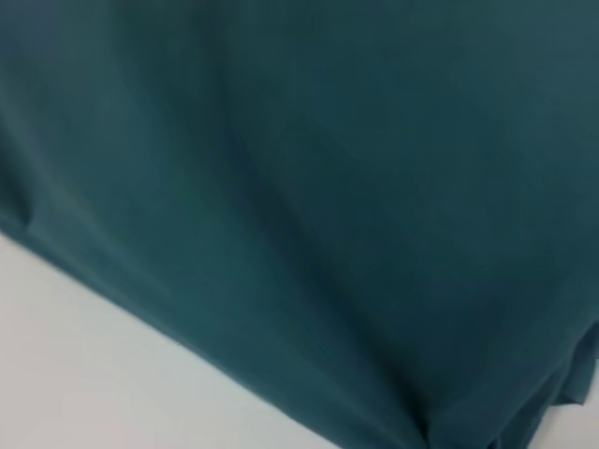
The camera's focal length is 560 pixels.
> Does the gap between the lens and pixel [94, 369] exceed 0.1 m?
yes
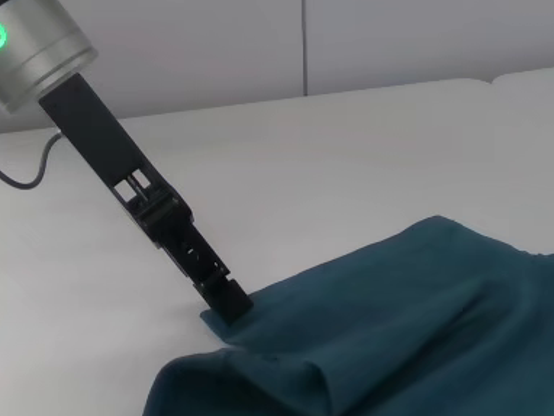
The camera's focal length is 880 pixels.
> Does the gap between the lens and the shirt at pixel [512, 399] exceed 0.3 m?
yes
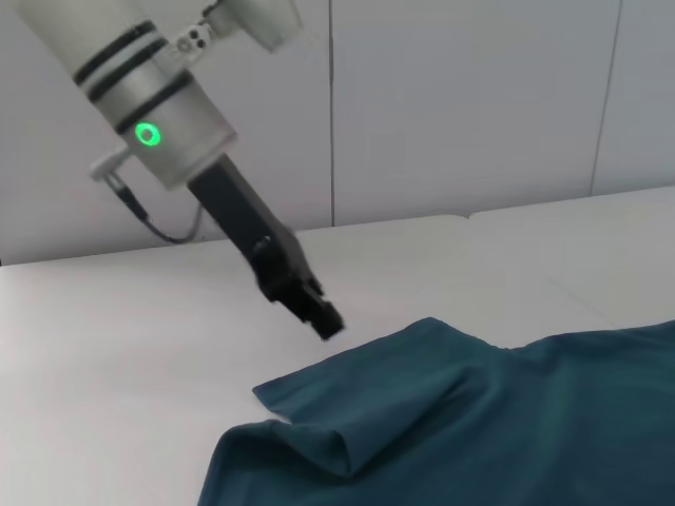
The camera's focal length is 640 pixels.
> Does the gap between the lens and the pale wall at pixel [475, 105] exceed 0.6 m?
yes
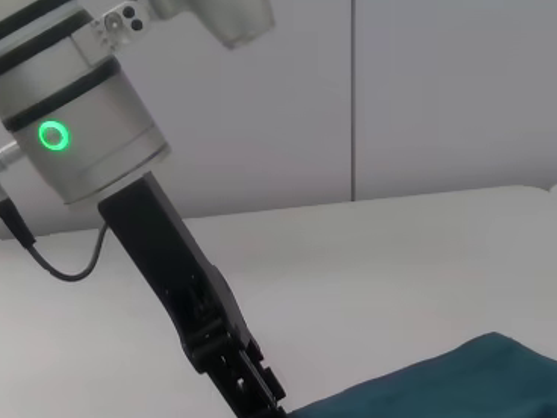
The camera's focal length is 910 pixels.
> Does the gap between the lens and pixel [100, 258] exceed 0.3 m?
yes
